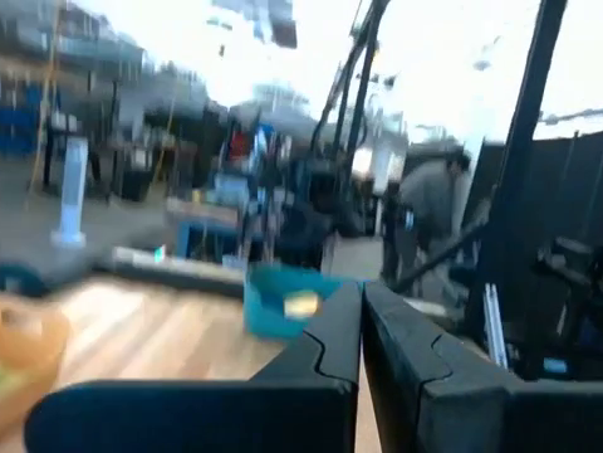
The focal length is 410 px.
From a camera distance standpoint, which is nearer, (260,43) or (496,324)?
(496,324)

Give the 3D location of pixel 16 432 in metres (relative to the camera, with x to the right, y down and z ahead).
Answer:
(-0.245, 0.178, 0.362)

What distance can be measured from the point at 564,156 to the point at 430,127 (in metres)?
1.673

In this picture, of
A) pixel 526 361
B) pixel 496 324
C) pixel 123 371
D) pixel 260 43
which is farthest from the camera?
pixel 260 43

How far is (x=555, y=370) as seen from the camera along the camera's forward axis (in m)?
0.768

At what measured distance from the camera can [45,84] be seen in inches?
183.93

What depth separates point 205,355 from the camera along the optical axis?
54.9cm

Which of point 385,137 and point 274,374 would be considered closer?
point 274,374

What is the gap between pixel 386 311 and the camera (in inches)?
3.33

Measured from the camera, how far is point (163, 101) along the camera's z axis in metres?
4.748

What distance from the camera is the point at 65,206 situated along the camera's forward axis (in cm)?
360.5

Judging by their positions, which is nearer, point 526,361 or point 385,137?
point 526,361

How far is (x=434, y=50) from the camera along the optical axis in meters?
4.061

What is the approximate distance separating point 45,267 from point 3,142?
2.715m

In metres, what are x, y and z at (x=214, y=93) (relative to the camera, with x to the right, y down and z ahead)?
(-0.987, -1.513, 4.719)

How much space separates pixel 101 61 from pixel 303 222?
16.162 ft

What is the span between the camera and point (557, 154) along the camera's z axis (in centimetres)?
270.1

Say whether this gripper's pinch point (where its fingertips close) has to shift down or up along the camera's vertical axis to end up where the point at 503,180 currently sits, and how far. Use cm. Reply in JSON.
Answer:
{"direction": "up", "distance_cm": 10.3}

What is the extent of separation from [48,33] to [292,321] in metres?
5.320

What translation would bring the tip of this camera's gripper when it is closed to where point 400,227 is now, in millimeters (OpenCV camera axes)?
(397, -18, 1573)

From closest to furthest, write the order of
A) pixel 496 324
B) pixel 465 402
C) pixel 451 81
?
pixel 465 402 < pixel 496 324 < pixel 451 81

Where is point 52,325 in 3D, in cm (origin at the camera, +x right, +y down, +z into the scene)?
(-24.8, 9.9, 41.8)

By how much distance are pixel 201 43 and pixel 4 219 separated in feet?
8.786

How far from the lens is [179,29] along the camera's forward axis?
4594 millimetres

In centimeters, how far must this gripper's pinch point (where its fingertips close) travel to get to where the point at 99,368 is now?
47.0

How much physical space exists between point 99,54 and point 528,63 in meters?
5.001

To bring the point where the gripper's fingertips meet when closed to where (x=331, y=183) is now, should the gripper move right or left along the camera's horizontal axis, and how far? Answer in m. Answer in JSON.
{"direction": "right", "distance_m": 0.031}
